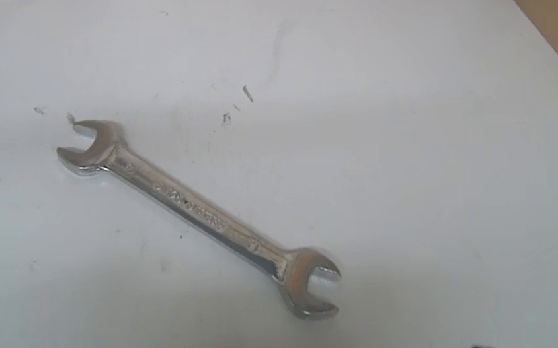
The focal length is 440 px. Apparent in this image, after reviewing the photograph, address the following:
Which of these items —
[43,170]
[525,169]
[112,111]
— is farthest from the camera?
[525,169]

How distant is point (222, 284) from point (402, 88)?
0.165 meters

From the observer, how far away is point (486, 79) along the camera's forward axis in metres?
0.306

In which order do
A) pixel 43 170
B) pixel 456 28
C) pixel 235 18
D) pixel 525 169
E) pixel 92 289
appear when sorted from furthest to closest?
pixel 456 28 > pixel 235 18 > pixel 525 169 > pixel 43 170 > pixel 92 289

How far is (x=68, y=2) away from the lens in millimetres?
284

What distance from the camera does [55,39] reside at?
0.258m

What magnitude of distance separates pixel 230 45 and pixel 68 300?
0.171m

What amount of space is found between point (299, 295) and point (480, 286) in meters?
0.083

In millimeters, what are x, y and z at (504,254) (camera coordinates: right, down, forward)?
(103, 34, 224)

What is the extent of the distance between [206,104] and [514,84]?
20.5cm

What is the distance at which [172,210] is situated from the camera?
0.663 feet

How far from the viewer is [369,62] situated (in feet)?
0.955

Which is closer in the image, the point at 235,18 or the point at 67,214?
the point at 67,214

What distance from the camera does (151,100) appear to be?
0.786 feet

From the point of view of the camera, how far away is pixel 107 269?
0.184m

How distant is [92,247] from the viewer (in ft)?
0.614

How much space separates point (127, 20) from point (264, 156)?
0.448 ft

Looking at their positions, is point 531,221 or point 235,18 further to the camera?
point 235,18

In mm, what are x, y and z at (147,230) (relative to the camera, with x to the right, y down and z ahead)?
(-59, 23, 195)

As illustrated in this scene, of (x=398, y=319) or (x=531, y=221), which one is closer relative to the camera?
(x=398, y=319)

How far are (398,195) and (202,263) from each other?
10.3cm

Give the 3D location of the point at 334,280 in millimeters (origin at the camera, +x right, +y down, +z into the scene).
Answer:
(22, 42, 198)

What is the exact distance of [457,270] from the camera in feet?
0.700
